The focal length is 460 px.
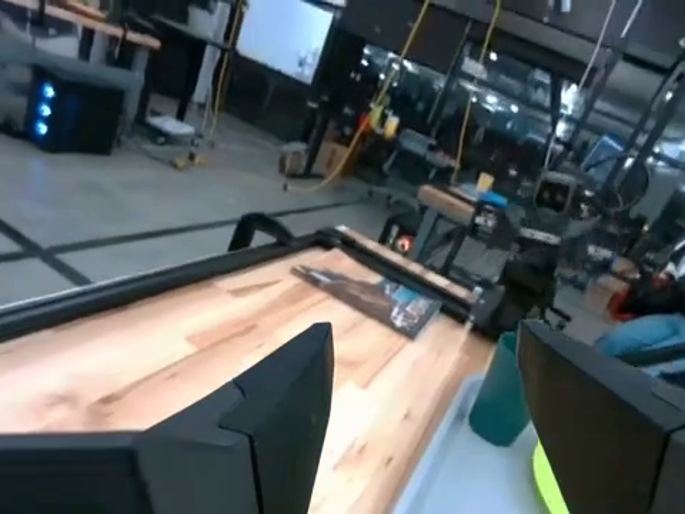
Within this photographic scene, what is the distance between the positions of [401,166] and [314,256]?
3.361m

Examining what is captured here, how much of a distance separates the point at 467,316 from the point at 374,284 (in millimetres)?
167

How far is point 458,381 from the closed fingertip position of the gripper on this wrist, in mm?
517

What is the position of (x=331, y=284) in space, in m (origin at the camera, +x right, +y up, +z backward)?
(-0.014, -0.043, -0.713)

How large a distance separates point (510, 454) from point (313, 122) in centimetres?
412.4

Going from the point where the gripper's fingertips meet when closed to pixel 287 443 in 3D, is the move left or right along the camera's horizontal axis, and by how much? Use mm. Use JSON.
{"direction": "left", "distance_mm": 28}

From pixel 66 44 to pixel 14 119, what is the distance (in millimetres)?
605

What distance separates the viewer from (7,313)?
1.323ft

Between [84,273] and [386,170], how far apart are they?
2868 millimetres

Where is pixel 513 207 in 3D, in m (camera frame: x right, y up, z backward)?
(0.222, 0.064, -0.583)

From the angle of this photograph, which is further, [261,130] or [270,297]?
[261,130]

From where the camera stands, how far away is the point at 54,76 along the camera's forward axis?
8.440 ft

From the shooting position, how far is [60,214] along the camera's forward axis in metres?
2.168

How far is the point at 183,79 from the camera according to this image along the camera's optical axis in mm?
4004

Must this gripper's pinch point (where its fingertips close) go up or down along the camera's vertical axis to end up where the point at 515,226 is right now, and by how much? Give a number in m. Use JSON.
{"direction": "up", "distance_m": 0.058}

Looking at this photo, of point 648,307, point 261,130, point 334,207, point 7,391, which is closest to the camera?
point 7,391

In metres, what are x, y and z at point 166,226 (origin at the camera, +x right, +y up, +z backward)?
(-0.898, 0.157, -2.458)

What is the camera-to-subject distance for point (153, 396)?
0.391 m

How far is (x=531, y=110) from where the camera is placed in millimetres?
4070

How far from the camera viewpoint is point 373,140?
4.026 meters

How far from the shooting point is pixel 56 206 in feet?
7.305

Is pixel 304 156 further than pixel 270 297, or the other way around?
pixel 304 156

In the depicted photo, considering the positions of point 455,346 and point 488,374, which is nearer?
point 488,374

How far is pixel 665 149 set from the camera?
3.704 meters

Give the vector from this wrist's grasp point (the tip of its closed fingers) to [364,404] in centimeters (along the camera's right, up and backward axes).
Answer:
(0.4, -13.3, -36.8)

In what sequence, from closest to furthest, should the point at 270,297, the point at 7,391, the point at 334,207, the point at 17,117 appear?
the point at 7,391 → the point at 270,297 → the point at 17,117 → the point at 334,207

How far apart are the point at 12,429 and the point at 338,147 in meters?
4.374
